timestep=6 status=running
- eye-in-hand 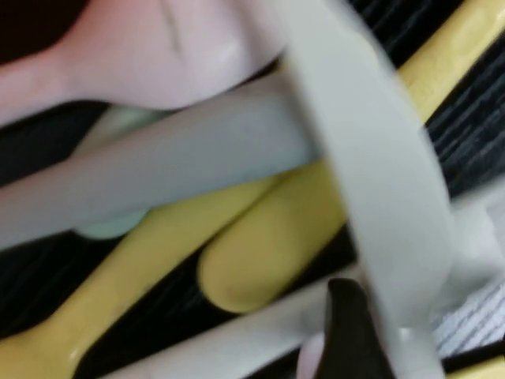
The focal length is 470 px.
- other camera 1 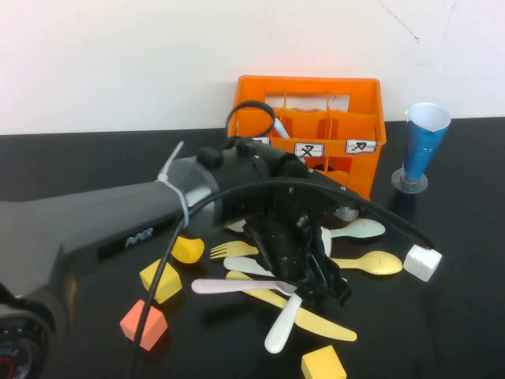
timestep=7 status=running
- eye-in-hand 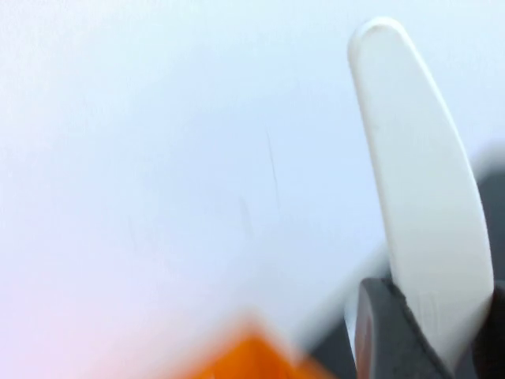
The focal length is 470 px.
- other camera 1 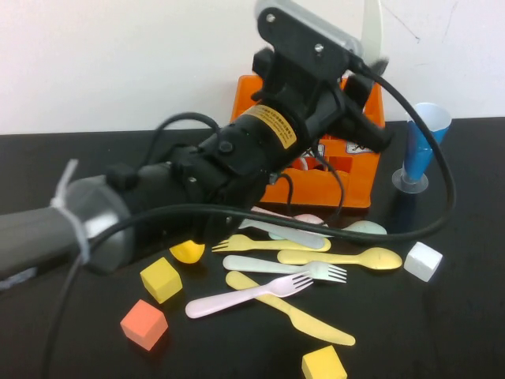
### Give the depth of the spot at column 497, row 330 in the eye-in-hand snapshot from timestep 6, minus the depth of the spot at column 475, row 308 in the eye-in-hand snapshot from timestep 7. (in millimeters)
40 mm

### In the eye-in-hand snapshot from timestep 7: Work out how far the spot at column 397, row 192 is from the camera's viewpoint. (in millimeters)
approximately 104 mm

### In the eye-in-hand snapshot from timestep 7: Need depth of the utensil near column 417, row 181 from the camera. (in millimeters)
approximately 104 mm

